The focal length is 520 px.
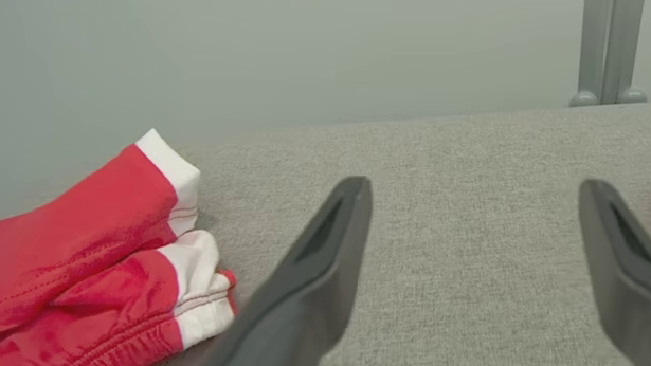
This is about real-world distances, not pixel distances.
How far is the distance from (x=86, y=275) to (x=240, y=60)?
495 mm

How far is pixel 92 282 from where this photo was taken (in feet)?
0.833

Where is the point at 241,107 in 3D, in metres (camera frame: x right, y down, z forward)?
(-0.109, -0.105, 0.754)

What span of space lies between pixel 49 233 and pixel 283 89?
1.584ft

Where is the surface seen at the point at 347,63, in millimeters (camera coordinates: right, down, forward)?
(30, -157, 689)

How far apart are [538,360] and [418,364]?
4.8 cm

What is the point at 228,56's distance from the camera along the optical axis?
715 millimetres

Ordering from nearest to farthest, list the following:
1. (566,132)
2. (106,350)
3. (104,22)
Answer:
(106,350)
(566,132)
(104,22)

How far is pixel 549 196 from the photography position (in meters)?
0.272

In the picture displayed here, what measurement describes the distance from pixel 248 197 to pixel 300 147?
0.065m

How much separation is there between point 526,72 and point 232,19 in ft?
1.251

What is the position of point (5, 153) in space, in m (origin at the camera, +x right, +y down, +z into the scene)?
(-0.447, -0.043, 0.864)

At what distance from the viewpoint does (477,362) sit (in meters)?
0.200

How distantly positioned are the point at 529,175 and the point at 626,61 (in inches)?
17.69

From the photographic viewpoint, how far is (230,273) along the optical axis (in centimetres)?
24.0

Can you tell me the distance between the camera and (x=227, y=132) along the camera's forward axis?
779 mm

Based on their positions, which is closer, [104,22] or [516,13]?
[516,13]

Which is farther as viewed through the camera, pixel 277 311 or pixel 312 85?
pixel 312 85

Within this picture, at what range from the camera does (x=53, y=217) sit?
287 mm

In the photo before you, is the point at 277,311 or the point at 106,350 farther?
the point at 106,350

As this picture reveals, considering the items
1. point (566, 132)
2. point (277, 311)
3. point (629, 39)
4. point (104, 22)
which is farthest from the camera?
point (104, 22)

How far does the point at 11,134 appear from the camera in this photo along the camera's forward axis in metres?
0.842

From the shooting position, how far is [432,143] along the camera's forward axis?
353 mm
